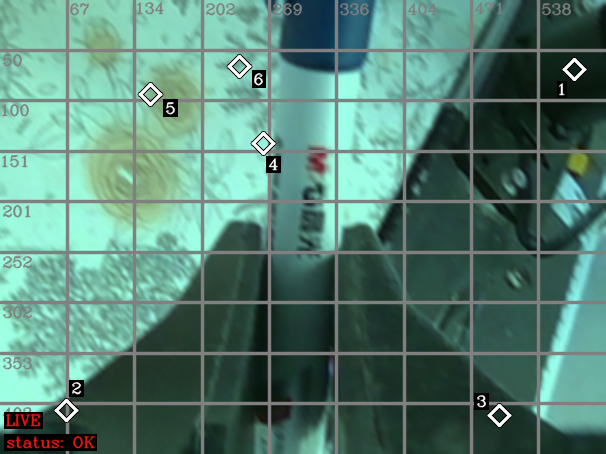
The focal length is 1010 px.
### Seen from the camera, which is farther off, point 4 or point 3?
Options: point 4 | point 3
point 4

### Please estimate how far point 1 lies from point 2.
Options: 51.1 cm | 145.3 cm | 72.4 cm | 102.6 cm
51.1 cm

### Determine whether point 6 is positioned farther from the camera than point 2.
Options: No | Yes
Yes

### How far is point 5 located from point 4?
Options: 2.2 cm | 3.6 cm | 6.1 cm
6.1 cm

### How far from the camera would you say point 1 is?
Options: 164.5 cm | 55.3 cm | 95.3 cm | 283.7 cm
55.3 cm

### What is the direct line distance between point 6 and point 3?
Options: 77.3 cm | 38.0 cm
38.0 cm

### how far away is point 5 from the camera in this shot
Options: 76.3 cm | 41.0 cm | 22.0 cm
41.0 cm

